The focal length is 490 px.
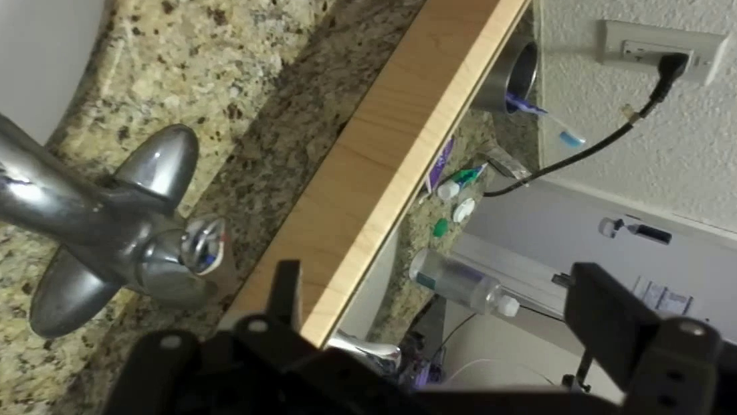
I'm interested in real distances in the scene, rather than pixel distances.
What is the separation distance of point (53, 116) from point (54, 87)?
0.055 feet

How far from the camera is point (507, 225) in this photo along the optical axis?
3158mm

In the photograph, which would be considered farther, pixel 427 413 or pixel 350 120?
pixel 350 120

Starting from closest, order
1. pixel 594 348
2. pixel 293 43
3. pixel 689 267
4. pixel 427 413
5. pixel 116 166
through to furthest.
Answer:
pixel 427 413 < pixel 594 348 < pixel 116 166 < pixel 293 43 < pixel 689 267

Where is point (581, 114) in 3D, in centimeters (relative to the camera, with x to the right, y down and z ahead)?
(29.8, -13.1, 70.9)

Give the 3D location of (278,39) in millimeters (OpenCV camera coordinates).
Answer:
(-69, -128, 376)

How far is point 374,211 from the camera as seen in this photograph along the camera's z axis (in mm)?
312

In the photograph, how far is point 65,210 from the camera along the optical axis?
7.98 inches

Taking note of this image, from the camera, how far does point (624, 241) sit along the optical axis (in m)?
2.850

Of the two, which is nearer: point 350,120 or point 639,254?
point 350,120

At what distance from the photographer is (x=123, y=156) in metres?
0.302

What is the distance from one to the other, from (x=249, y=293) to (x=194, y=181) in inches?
3.90

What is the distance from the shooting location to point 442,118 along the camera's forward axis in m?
0.341

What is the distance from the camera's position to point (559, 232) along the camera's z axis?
301.1cm

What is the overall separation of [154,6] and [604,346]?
29.1 cm

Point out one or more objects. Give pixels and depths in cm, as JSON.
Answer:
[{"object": "chrome faucet", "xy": [119, 226], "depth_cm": 23.9}]

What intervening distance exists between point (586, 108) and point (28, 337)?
68.3 cm

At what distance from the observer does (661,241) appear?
9.083 ft
